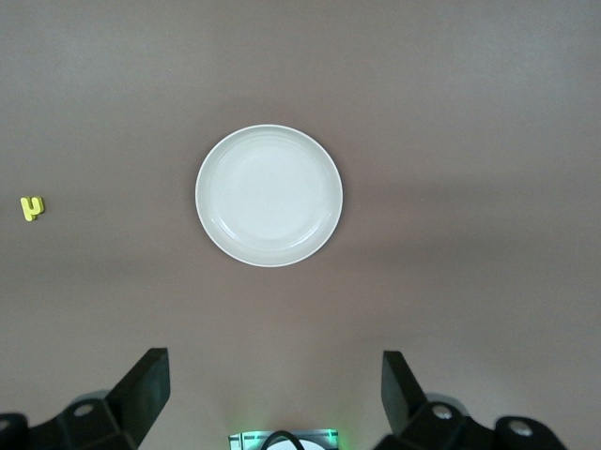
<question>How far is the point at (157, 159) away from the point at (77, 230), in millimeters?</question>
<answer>160</answer>
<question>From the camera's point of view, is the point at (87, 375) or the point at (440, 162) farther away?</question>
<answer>point at (87, 375)</answer>
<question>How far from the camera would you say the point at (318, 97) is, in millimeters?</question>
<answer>475</answer>
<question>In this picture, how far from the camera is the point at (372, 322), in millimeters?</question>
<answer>583</answer>
